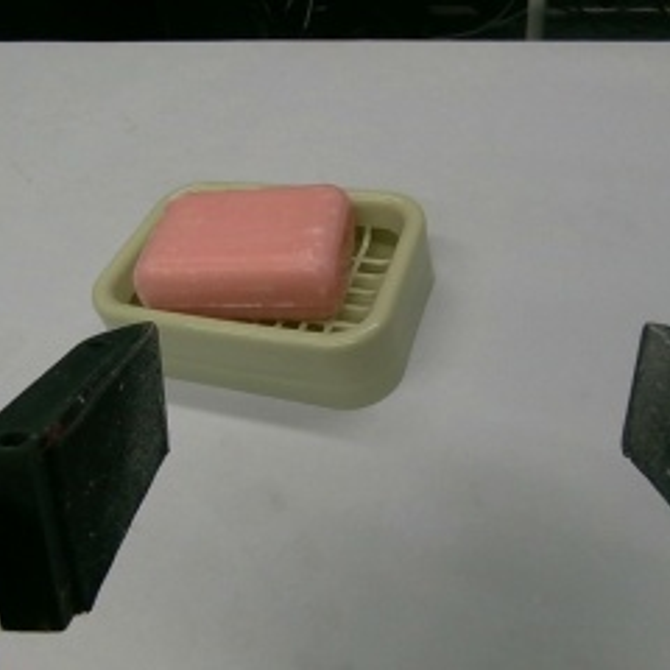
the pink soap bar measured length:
8 centimetres
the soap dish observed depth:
20 centimetres
